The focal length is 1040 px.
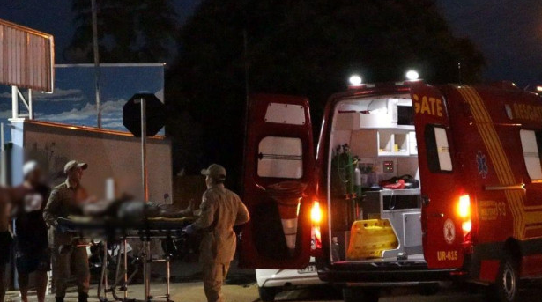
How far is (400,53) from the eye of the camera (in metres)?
32.4

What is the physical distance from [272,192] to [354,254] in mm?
1309

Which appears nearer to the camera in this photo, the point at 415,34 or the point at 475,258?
the point at 475,258

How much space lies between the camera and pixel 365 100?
12.1 m

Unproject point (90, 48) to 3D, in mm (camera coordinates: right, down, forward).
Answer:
(-6119, -3462, 35055)

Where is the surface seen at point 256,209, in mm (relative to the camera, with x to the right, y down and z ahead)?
(-165, 679, 12073)

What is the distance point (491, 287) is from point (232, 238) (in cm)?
318

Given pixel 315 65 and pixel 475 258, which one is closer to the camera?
pixel 475 258

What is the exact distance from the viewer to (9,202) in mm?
3796

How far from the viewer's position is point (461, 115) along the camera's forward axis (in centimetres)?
1162

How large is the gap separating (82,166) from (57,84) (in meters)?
13.6

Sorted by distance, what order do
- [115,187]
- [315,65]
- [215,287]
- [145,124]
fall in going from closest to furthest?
[115,187], [215,287], [145,124], [315,65]

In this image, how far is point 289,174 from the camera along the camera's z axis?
1235cm

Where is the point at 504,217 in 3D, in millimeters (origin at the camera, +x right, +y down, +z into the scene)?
(2658, 762, 11791)

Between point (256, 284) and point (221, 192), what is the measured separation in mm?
6287

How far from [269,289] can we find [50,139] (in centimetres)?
377

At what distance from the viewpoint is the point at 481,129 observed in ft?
39.0

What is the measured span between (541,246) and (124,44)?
2500 cm

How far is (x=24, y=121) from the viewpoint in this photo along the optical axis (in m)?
13.7

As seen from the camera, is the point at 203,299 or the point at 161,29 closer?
the point at 203,299

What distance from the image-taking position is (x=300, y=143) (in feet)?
40.4

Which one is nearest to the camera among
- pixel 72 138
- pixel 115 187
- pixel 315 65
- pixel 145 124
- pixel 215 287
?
pixel 115 187

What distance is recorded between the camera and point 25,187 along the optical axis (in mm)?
3855
